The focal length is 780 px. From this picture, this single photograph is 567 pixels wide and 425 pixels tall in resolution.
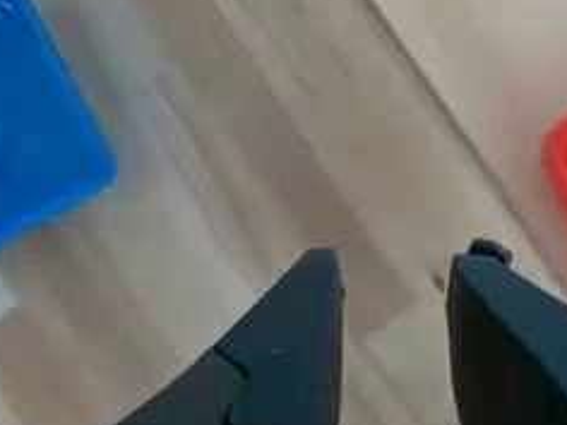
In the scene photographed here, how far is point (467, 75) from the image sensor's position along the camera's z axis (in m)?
0.389

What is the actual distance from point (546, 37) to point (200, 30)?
0.586ft

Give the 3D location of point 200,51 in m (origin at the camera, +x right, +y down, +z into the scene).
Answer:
(-0.042, -0.082, 0.395)

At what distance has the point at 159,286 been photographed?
15.90 inches

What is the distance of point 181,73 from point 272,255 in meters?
0.104

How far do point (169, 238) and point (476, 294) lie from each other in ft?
1.060

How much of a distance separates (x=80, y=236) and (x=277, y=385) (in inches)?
13.75

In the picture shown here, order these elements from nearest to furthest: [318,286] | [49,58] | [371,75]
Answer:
[318,286] < [49,58] < [371,75]

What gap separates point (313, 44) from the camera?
15.52 inches

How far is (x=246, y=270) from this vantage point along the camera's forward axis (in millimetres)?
403

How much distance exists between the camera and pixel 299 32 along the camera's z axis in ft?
1.292

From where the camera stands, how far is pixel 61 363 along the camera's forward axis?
0.407 meters

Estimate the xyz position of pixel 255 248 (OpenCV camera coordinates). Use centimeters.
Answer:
(-1.3, 1.8, 40.2)

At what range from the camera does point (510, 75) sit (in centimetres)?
39.1

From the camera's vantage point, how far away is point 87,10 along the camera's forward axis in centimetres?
39.4

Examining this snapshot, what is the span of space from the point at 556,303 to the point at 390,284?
320 millimetres

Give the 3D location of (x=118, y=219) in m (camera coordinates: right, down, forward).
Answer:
(-0.083, 0.003, 0.401)

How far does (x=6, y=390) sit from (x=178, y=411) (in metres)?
0.375

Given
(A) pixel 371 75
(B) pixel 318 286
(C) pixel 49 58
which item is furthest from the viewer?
(A) pixel 371 75

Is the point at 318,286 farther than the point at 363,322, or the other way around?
the point at 363,322

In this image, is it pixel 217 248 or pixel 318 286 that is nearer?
pixel 318 286

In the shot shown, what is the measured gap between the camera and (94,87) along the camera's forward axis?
396 mm

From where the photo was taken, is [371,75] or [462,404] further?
[371,75]
